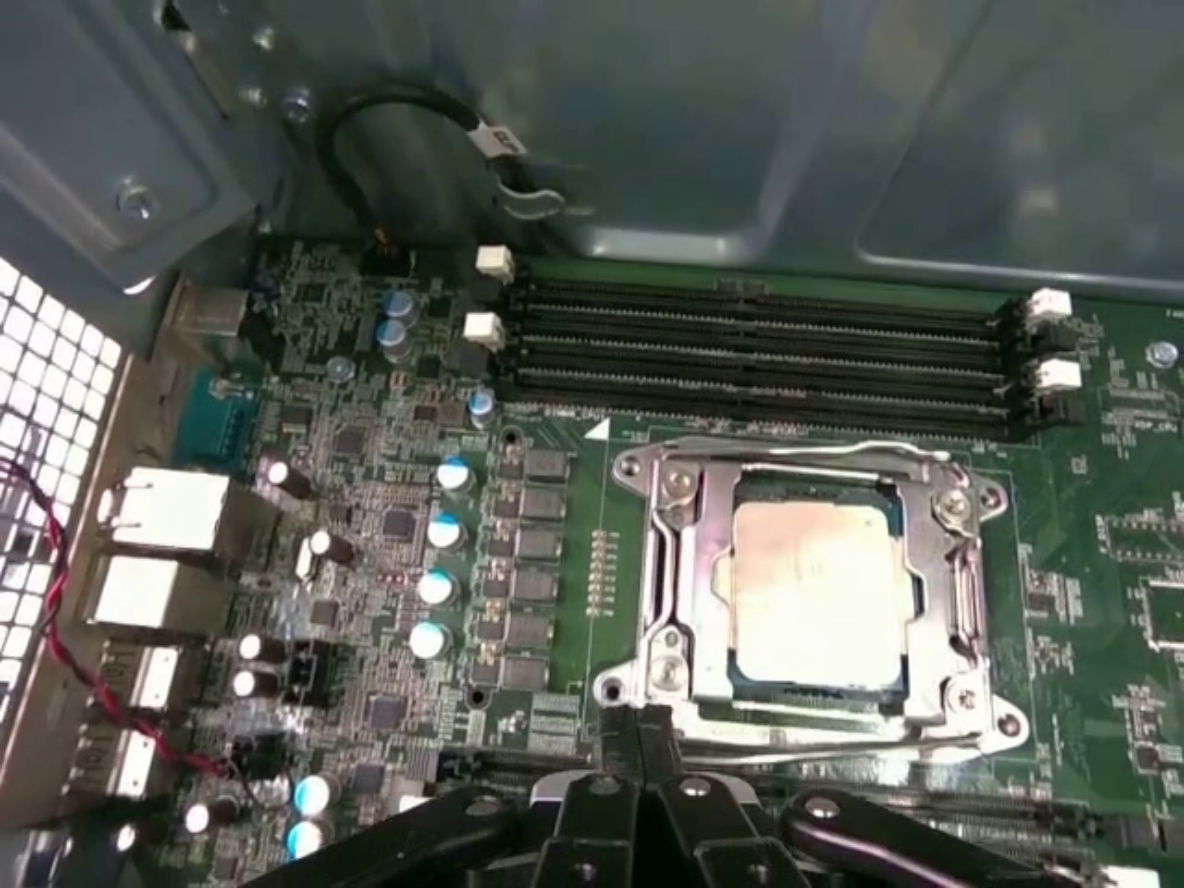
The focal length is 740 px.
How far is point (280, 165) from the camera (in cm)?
17.0
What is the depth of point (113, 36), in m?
0.12
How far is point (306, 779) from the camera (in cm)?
17.0
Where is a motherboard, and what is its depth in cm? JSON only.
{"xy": [487, 470], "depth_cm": 19.3}
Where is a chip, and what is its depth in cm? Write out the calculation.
Position in the image: (524, 674)
Opposite edges: (502, 674), (548, 674)
Apparent span = 548 - 502 = 46 px
Real span ≈ 1.1 cm
Distance = focal length × real span / apparent span = 740 × 1.1 / 46 = 17.7 cm
